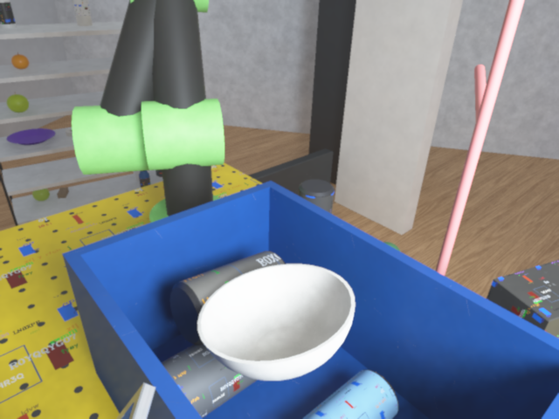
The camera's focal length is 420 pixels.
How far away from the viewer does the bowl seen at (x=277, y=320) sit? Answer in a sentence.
The distance from the camera to the bowl seen at (x=277, y=320) is 41.8cm.
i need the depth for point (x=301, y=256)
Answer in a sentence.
The distance from the camera to point (x=301, y=256) comes out to 53.0cm.
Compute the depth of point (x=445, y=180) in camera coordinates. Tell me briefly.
Point (x=445, y=180) is at a depth of 238.1cm.
